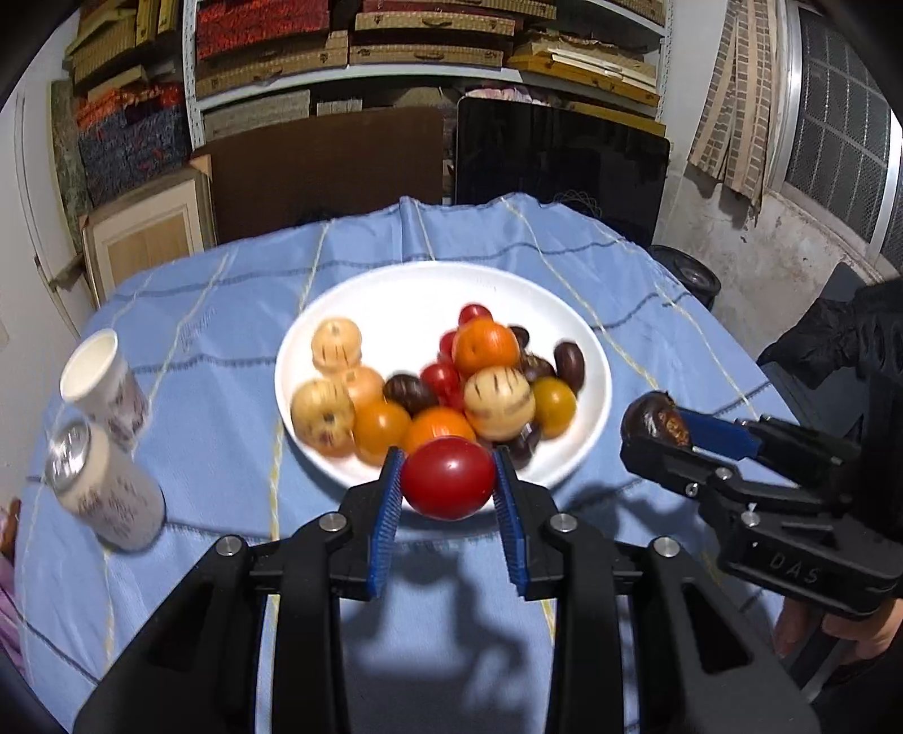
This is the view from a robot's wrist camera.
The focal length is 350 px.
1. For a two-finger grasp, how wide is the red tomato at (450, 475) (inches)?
roughly 1.2 inches
